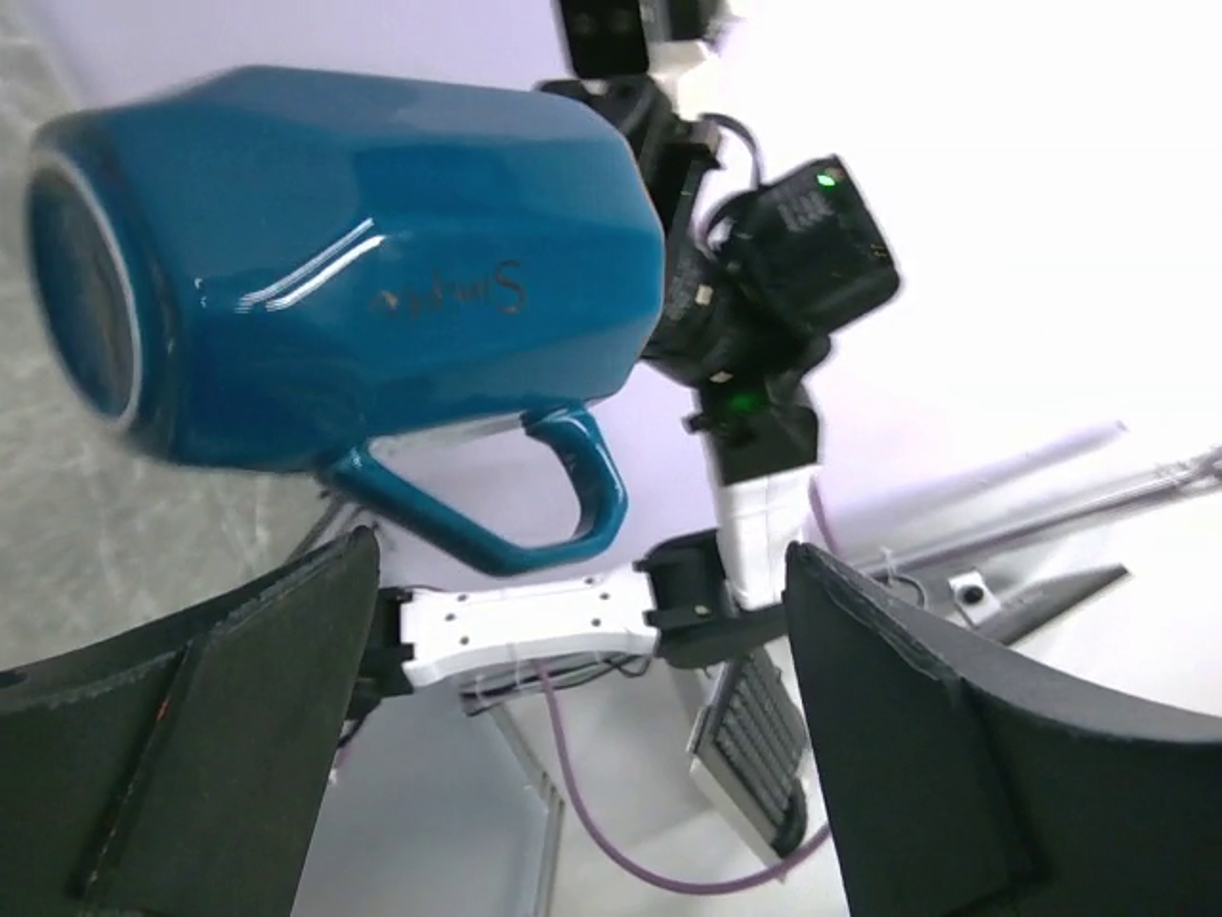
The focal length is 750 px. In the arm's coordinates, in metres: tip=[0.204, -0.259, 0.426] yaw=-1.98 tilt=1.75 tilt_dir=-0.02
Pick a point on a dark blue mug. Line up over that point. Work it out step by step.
Dark blue mug: at (294, 266)
Going straight down, the gripper lands: left of the image
Error right in the image ≈ -0.071 m (as if seen from straight overhead; perspective puts the point's pixel right of the landing spot)
Error up in the image ≈ -0.002 m
Image right, in the arm's axes = (cos(yaw), sin(yaw)) = (cos(-1.98), sin(-1.98)) = (-0.398, -0.917)
Image up, in the arm's axes = (-sin(yaw), cos(yaw)) = (0.917, -0.398)
Move = error right × image right + error up × image up = -0.071 × (-0.398, -0.917) + (-0.002) × (0.917, -0.398) = (0.026, 0.066) m
Target = tip + move = (0.204, -0.259) + (0.026, 0.066) = (0.230, -0.193) m
Distance to move = √(0.026² + 0.066²) = 0.071 m
Lined up already (within 0.02 m)? 0.071 ≥ 0.02, so no
